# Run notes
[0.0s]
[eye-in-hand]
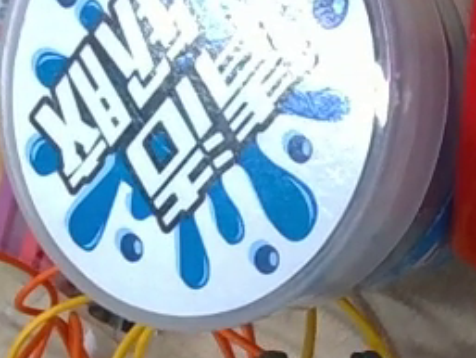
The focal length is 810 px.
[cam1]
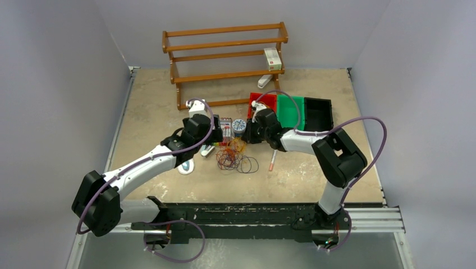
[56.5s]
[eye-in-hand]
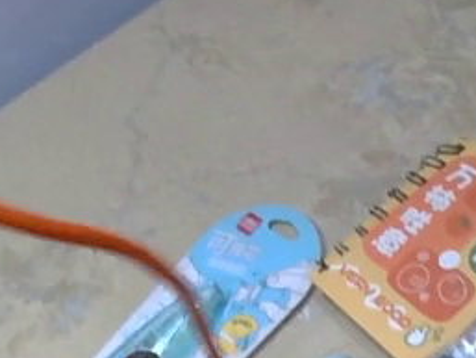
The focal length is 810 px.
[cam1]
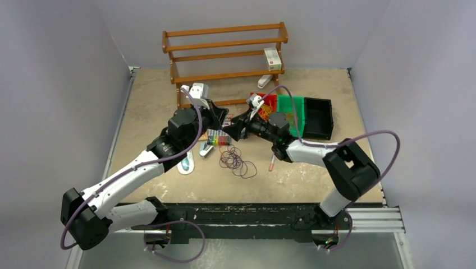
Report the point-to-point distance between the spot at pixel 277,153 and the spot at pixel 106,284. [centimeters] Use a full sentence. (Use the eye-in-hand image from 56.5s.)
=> The distance separating the spot at pixel 277,153 and the spot at pixel 106,284 is roughly 11.9 centimeters.
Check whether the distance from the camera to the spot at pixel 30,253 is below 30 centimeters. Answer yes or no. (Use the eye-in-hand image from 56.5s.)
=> No.
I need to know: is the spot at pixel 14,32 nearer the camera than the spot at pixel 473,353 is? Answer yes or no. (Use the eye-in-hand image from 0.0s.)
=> Yes.
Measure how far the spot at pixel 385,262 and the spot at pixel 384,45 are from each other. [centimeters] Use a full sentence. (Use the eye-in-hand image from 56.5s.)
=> The distance from the spot at pixel 385,262 to the spot at pixel 384,45 is 16.8 centimeters.
